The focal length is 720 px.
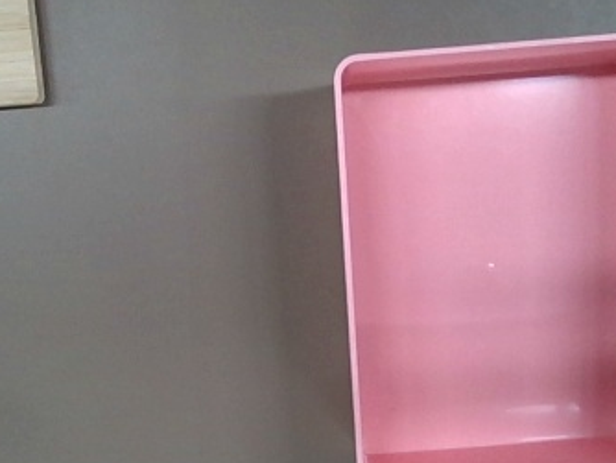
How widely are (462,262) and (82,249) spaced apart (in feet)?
0.978

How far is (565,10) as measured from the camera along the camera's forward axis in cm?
54.7

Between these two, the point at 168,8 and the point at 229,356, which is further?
the point at 229,356

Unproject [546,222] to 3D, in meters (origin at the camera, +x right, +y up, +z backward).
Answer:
(0.184, 0.006, -0.566)

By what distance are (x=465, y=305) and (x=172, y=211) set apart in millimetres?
242

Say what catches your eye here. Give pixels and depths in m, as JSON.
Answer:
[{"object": "bin", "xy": [500, 286], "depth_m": 0.571}]

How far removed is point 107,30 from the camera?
0.532m

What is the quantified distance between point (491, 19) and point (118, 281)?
345 mm

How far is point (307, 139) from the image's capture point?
0.550m

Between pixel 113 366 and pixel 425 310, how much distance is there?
0.255m

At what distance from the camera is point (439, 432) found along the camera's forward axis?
58.6cm

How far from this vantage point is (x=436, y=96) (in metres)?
0.548

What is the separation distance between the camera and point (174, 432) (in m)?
0.576

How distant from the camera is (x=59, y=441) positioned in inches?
22.50

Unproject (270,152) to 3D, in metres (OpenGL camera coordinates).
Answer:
(-0.030, 0.060, -0.550)

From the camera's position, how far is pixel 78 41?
1.744 feet
